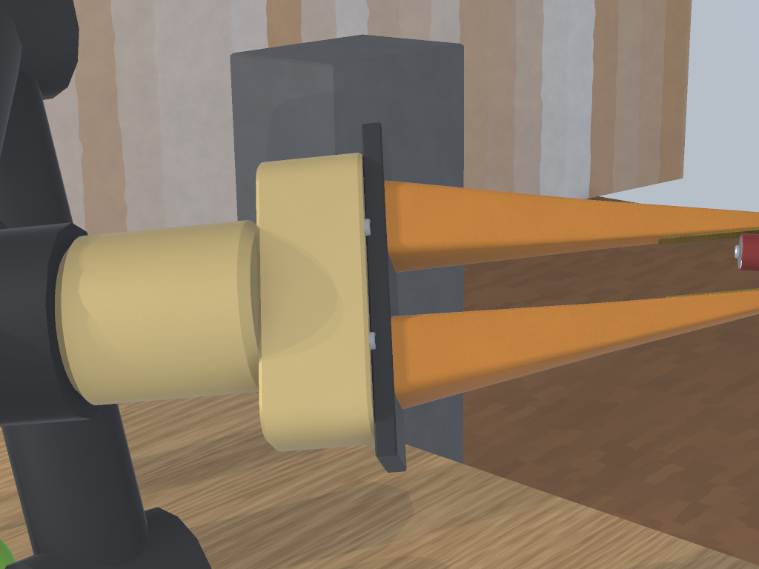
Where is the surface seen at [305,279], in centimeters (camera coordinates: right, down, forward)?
(-2.1, -0.1, 39.1)

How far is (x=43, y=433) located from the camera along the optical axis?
0.674m

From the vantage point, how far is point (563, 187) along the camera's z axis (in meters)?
5.493

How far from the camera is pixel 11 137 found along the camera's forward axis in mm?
666

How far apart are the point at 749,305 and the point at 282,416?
13.2cm

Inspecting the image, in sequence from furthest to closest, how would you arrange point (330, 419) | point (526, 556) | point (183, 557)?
point (526, 556) > point (183, 557) > point (330, 419)

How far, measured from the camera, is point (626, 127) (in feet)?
18.491

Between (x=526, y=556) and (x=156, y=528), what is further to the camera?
(x=526, y=556)

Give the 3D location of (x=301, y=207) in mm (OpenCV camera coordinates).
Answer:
(-22, -22, 398)

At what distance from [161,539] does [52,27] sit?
0.858 ft

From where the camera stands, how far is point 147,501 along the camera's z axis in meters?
1.078

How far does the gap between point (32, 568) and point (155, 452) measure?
19.61 inches

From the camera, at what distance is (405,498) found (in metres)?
1.075

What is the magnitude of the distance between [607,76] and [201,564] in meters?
4.992

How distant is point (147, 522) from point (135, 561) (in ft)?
0.099

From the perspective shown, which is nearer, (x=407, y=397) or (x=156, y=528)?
(x=407, y=397)

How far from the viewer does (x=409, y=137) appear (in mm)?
2232

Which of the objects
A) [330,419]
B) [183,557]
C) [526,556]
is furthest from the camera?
[526,556]

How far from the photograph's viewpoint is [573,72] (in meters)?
5.383

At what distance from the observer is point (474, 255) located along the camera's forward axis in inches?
15.77

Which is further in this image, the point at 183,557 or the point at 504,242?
the point at 183,557

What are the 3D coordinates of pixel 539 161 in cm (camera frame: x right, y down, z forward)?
(62.2, -47.6, 538.2)

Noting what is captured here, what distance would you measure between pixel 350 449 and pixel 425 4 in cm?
387.6
